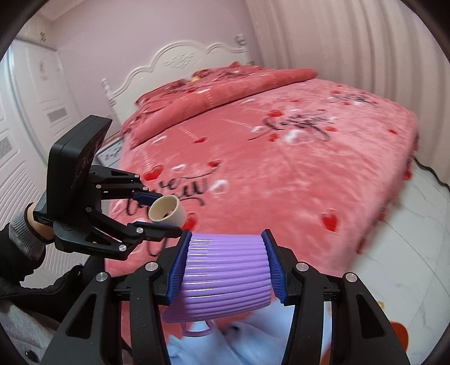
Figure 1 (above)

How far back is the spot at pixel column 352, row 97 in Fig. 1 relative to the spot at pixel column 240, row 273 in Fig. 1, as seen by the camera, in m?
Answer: 0.64m.
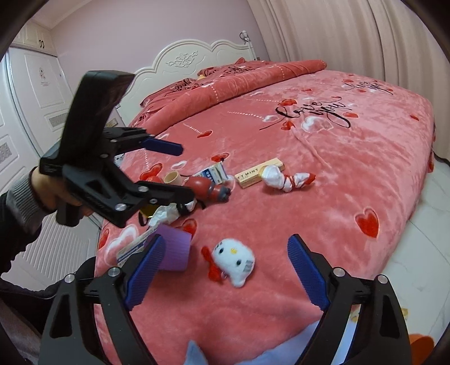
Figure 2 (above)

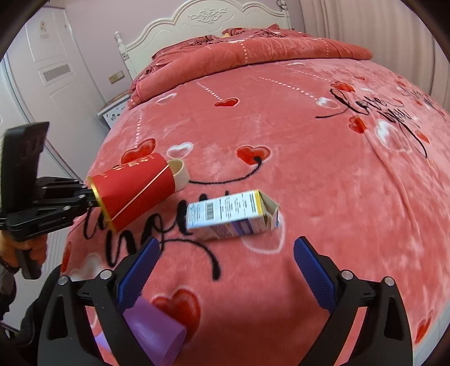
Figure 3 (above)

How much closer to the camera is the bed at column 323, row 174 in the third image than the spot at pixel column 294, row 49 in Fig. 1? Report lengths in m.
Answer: 1.18m.
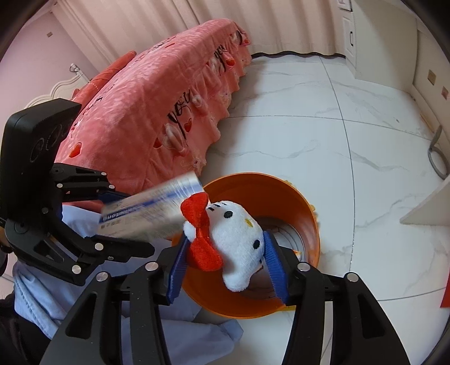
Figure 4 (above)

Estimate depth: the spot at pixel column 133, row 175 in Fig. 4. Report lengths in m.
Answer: 0.38m.
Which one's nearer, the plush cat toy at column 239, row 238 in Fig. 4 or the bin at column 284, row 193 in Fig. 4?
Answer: The plush cat toy.
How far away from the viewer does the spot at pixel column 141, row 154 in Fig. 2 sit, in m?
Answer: 0.69m.
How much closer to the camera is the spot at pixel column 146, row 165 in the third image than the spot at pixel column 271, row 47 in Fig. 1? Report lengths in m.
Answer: 1.45m.
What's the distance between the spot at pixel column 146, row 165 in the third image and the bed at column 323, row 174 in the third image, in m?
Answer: 0.20m.
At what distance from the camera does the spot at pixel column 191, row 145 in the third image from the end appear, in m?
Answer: 0.56m.
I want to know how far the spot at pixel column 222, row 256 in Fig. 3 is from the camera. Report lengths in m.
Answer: 0.16m.
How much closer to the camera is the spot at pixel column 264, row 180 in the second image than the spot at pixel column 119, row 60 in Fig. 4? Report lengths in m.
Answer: 0.75m.
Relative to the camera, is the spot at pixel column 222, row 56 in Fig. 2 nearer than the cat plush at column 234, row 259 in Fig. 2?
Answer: No.
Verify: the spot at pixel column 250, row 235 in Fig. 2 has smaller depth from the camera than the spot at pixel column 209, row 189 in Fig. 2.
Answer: Yes.
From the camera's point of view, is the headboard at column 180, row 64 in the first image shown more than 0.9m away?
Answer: Yes.
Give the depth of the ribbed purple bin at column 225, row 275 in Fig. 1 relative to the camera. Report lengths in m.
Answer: 0.09m.
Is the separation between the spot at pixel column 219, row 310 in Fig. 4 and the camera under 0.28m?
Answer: Yes.
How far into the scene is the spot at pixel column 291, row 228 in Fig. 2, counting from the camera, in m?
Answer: 0.22m.
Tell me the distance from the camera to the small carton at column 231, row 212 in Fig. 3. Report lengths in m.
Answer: 0.14m.
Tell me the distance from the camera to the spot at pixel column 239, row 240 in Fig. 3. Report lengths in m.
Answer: 0.16m.
